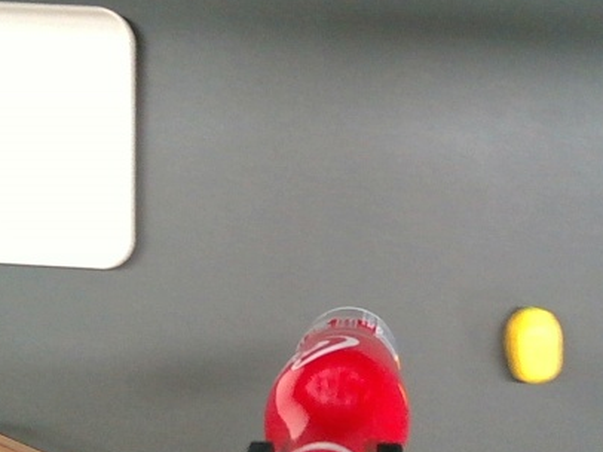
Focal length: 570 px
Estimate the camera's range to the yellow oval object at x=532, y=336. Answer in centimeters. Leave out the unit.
57.6
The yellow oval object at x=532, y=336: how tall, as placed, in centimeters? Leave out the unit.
4.2
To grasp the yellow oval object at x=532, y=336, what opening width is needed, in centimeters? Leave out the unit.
5.7
